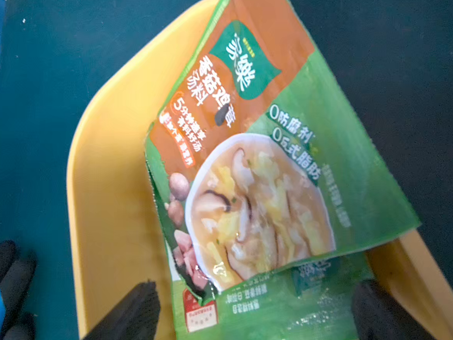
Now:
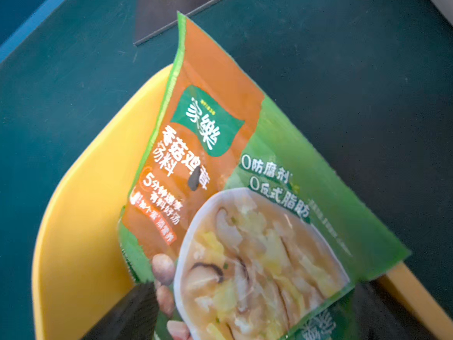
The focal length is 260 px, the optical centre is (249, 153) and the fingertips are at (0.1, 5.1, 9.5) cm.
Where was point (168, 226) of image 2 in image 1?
[189, 151]
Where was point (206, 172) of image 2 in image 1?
[234, 112]
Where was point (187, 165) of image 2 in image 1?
[217, 99]
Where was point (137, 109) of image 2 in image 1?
[178, 33]
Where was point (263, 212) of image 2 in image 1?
[278, 162]
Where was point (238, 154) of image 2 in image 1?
[268, 102]
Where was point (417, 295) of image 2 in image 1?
[421, 258]
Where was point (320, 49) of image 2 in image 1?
[366, 5]
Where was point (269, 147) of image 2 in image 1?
[299, 103]
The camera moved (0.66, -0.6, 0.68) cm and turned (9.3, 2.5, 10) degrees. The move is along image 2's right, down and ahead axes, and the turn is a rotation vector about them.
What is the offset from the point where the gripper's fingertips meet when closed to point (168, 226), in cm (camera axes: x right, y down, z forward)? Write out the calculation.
In image 1: (189, 151)
Lens distortion: small, but non-square pixels can throw off triangulation
Estimated depth ≈ 12.8 cm
Right of the camera ≈ -4.0 cm
Down from the camera ≈ 3.4 cm
Offset = (right, down, depth) − fingertips = (-4.0, 3.4, 12.8) − (0.1, 5.1, 9.5) = (-4.1, -1.7, 3.3) cm
Between the fingers? no
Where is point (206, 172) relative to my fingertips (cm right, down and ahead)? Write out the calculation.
In image 1: (234, 112)
Lens distortion: small, but non-square pixels can throw off triangulation
Estimated depth ≈ 12.3 cm
Right of the camera = (x − centre x) × depth ÷ focal length = (206 − 249) × 12.3 ÷ 260 = -2.0 cm
Down from the camera = (y − centre y) × depth ÷ focal length = (172 − 153) × 12.3 ÷ 260 = 0.9 cm
Offset = (right, down, depth) − fingertips = (-2.0, 0.9, 12.3) − (0.1, 5.1, 9.5) = (-2.1, -4.2, 2.8) cm
Between the fingers? no
